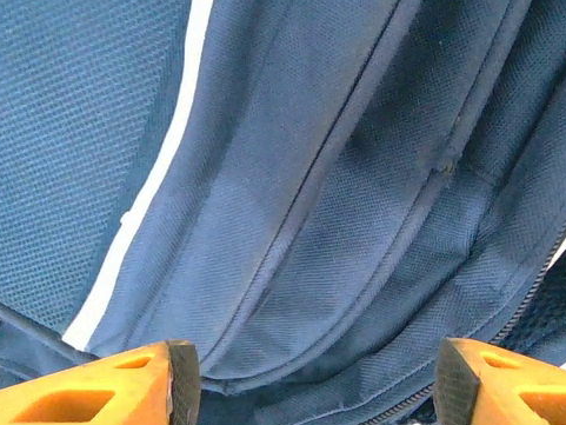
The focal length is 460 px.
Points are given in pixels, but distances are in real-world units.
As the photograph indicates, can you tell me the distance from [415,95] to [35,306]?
0.153 meters

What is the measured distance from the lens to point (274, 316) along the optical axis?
158 mm

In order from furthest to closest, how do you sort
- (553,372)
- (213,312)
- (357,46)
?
(213,312), (357,46), (553,372)

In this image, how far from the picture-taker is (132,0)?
5.32 inches

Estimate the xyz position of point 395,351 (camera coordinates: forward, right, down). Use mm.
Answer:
(149, 37, 45)

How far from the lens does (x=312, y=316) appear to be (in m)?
0.153

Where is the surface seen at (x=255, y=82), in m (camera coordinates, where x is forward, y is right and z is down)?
(0.130, -0.008, -0.037)

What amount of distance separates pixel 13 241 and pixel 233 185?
0.088 meters

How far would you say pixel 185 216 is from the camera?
0.148 metres

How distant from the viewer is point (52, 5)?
0.138 m

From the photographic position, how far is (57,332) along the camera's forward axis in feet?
0.587

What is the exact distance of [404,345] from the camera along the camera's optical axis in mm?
147

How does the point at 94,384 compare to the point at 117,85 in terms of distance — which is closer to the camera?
the point at 94,384

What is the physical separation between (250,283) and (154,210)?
0.037 meters

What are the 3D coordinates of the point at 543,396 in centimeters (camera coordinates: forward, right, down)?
(6.9, 4.0, 2.8)

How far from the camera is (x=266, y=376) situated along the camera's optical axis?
0.169m

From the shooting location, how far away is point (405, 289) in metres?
0.149

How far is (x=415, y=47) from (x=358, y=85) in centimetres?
2.1

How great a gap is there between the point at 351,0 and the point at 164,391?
0.312 ft

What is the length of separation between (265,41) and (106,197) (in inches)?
2.94

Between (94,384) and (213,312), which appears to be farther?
(213,312)

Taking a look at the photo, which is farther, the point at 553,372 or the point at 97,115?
the point at 97,115

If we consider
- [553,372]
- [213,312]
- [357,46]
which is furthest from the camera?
[213,312]
